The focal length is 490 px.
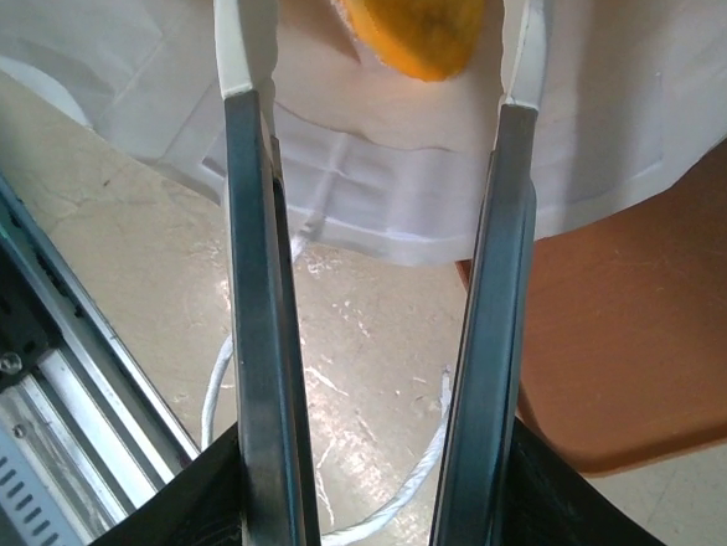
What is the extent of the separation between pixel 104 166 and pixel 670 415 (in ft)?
1.242

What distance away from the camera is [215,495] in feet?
0.223

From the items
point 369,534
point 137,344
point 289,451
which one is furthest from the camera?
point 137,344

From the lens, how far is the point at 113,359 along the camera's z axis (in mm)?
333

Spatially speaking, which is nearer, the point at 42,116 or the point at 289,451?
the point at 289,451

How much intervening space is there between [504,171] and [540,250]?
0.643 ft

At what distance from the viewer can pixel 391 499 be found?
29.6 cm

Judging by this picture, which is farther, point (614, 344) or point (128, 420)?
point (128, 420)

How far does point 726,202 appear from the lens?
252 millimetres

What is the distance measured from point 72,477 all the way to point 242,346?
342mm

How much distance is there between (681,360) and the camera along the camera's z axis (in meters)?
0.259

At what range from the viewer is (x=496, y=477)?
75 mm

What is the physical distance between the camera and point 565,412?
0.272 metres

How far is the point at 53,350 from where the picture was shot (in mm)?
339

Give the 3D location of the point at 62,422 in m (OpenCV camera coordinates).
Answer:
(-0.211, 0.105, 0.341)

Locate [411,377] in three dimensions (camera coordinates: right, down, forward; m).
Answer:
(0.029, 0.063, 0.292)

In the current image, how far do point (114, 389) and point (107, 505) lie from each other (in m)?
0.082

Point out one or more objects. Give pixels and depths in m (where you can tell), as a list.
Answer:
- paper bag (382, 187)
- white cord handle (388, 504)
- fake bread (413, 20)
- brown tray (643, 336): 0.262 m
- tabletop (370, 350): 0.296 m
